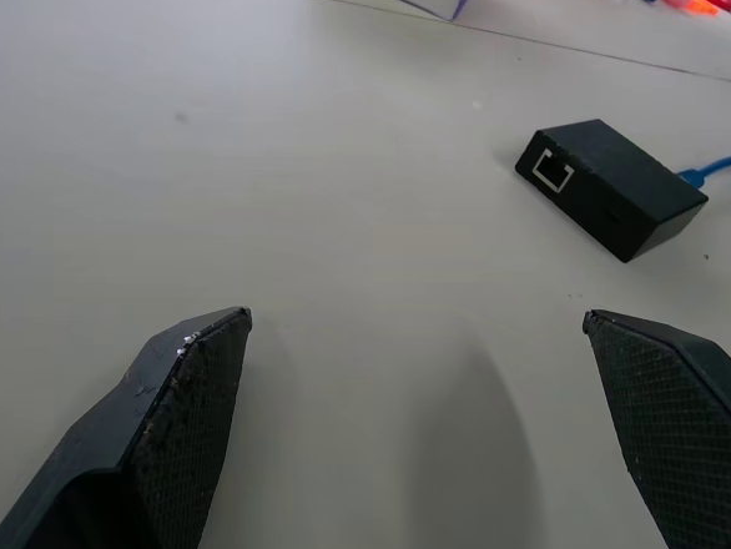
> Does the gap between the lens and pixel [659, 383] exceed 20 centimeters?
Nope.
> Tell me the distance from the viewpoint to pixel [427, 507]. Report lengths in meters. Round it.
About 0.10 meters.
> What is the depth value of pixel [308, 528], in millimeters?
Estimated at 88 millimeters.
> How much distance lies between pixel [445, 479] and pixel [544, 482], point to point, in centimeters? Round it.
They're about 2 centimeters apart.
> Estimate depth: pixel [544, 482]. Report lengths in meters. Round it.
0.11 meters or so.
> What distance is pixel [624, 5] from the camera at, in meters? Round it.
Around 0.46 meters.
